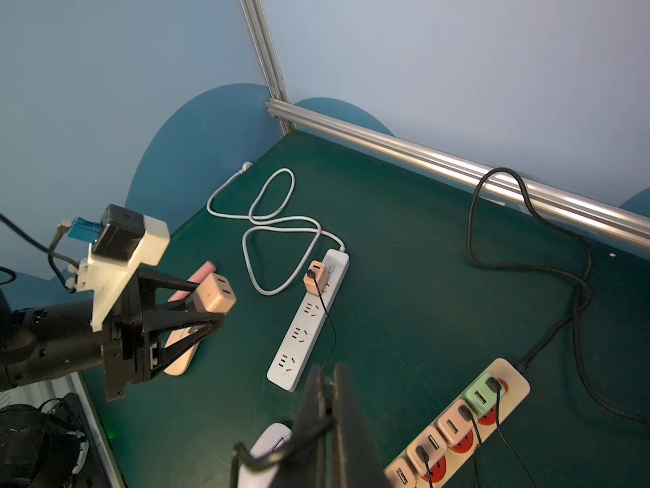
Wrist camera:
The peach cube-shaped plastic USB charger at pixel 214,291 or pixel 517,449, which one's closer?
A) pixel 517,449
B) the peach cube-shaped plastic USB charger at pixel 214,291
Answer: B) the peach cube-shaped plastic USB charger at pixel 214,291
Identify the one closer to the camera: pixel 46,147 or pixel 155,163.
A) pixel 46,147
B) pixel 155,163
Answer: A) pixel 46,147
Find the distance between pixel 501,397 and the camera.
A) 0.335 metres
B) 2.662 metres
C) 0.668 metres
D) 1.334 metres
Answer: A) 0.335 metres
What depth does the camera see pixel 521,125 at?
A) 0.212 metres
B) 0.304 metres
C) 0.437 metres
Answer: C) 0.437 metres
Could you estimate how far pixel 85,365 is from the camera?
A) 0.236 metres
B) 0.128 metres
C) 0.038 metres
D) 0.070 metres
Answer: A) 0.236 metres
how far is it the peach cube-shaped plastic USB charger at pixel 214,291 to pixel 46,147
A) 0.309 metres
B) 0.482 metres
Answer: B) 0.482 metres
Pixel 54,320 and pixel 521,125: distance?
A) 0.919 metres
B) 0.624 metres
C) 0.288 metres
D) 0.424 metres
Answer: B) 0.624 metres
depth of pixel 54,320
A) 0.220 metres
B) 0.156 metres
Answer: A) 0.220 metres
